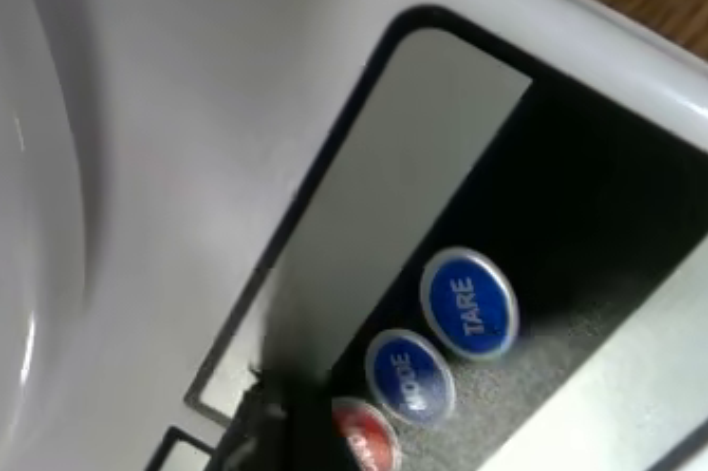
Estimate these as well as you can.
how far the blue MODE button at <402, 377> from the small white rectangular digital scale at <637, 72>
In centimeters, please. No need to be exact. 5 cm
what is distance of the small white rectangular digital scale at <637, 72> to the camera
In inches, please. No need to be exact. 3 in
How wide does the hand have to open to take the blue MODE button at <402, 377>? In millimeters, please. 14 mm
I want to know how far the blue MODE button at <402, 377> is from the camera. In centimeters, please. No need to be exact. 9 cm
